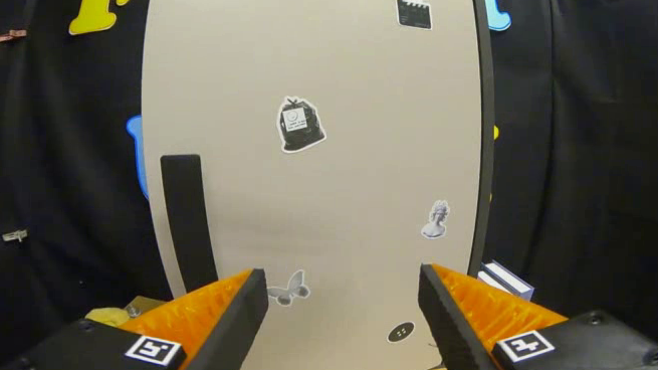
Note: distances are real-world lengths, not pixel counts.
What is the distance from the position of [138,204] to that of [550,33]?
1445 mm

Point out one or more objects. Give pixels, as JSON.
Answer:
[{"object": "shoe cabinet door", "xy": [315, 160]}, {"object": "stickers", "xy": [300, 124]}]

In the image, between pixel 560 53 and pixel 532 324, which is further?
pixel 560 53

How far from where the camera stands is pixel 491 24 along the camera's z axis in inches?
31.61

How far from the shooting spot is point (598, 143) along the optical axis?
0.759 metres

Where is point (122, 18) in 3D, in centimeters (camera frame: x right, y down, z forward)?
(-62.9, -52.6, 71.1)

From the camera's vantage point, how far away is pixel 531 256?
1021mm

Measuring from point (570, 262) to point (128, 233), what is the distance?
1398 millimetres

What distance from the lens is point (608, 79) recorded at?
67.1 centimetres

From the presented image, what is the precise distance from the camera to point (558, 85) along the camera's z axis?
865 mm

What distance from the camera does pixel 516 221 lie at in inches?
38.73

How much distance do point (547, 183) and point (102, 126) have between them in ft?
4.638

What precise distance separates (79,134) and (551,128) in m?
1.483

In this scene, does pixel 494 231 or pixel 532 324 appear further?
pixel 494 231

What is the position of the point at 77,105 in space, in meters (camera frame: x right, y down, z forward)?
(-0.747, -0.227, 0.738)

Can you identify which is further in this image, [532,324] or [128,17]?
[128,17]

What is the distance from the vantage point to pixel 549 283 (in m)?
0.965

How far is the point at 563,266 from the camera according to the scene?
91.3 centimetres
